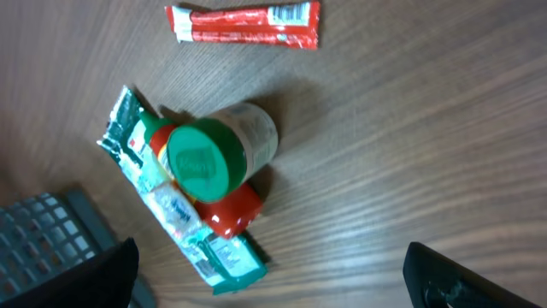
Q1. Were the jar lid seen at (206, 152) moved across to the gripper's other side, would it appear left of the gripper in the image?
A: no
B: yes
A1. A

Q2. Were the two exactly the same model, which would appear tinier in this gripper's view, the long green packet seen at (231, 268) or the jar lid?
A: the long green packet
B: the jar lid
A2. A

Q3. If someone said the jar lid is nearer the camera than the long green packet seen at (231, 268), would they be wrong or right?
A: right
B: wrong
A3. A

